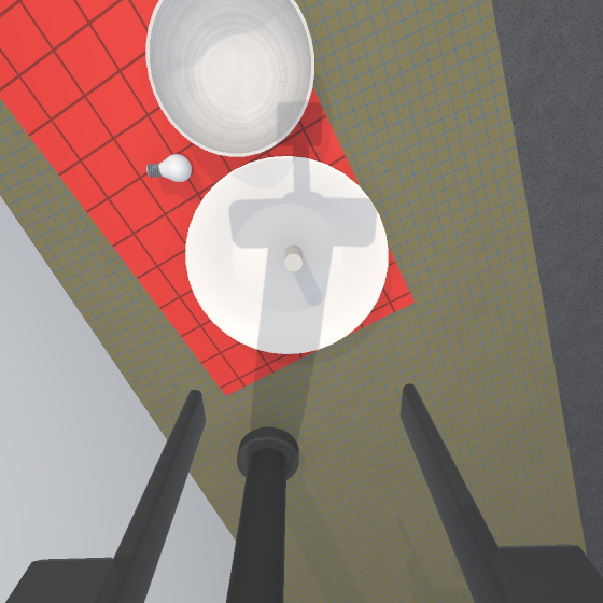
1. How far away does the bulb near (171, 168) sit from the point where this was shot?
around 36.3 cm
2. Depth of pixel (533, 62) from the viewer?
around 111.2 cm
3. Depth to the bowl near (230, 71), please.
around 35.4 cm
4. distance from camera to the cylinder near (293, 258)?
around 37.4 cm
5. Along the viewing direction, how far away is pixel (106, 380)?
around 89.7 cm
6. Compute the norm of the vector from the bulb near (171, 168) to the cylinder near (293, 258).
around 15.4 cm
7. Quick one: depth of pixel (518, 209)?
around 41.3 cm
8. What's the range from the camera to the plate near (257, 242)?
around 41.5 cm
